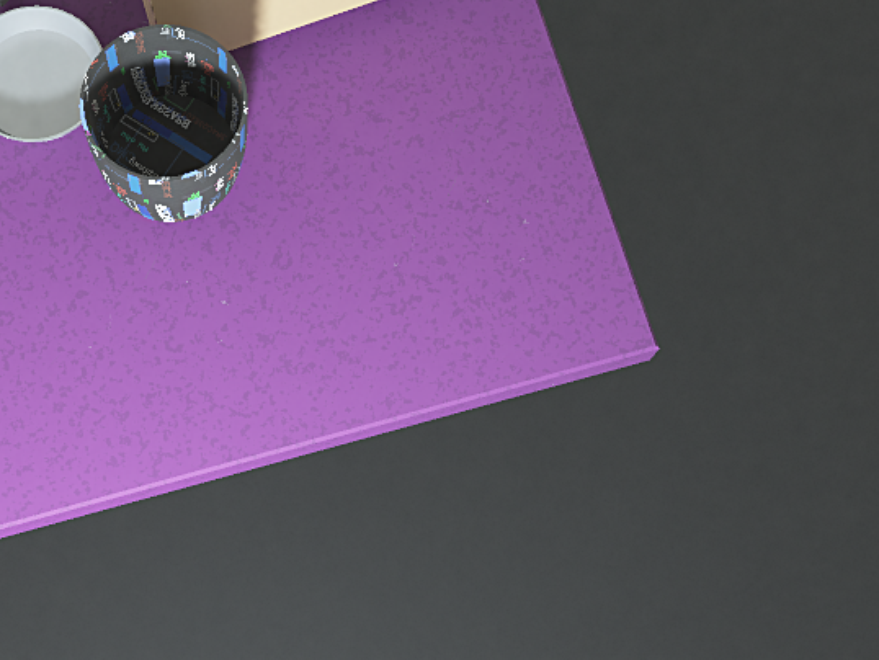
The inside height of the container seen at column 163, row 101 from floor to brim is 3.2 in.
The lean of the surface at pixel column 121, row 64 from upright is 1 deg.
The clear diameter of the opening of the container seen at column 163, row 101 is 3.2 in.
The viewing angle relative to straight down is 15 deg.
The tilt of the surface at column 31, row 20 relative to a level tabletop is 69 deg.
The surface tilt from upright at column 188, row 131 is 90 deg.
